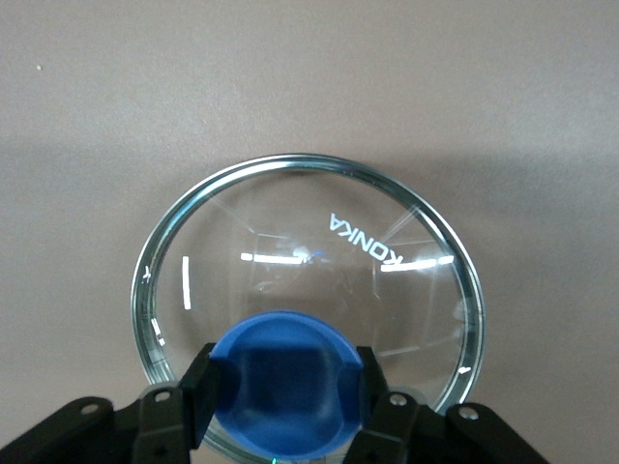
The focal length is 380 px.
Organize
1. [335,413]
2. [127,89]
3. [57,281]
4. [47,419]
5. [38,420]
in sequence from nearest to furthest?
[47,419]
[335,413]
[127,89]
[57,281]
[38,420]

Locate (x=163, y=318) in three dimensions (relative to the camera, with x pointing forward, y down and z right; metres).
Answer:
(0.219, 0.048, -0.087)

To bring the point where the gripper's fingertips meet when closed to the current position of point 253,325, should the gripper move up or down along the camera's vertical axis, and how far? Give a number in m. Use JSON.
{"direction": "up", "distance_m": 0.029}

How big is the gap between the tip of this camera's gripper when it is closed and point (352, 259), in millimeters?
71

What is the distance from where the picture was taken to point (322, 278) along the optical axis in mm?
208

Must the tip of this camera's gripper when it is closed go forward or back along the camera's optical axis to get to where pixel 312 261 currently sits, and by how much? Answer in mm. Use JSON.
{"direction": "forward", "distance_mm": 42}

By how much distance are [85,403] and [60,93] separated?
6.80 inches

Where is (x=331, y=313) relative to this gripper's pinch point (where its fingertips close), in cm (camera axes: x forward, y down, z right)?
(4.7, -1.9, 2.1)

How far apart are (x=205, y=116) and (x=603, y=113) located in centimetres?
20.9

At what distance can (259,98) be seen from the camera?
19.8cm

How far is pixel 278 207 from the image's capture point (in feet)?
0.654

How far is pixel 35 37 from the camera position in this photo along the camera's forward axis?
0.641 ft

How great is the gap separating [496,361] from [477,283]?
74 millimetres

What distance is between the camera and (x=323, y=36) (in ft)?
0.626

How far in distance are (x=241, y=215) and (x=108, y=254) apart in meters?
0.086

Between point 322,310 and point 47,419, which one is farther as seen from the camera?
point 322,310

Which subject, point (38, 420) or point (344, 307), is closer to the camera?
point (344, 307)

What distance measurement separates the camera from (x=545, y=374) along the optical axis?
8.90 inches

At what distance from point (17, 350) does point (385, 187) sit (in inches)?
9.72

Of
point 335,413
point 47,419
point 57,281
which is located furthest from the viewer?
point 57,281

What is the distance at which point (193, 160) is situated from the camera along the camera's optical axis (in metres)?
0.206

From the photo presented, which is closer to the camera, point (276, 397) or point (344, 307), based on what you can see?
point (276, 397)

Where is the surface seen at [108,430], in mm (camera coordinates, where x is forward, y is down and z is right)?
(104, 55, -57)

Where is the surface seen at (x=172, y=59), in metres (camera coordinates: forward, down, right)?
(0.196, -0.093, -0.074)

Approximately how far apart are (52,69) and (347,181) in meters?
0.168

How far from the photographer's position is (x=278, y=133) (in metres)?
0.202

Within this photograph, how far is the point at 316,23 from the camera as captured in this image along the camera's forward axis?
0.190 meters
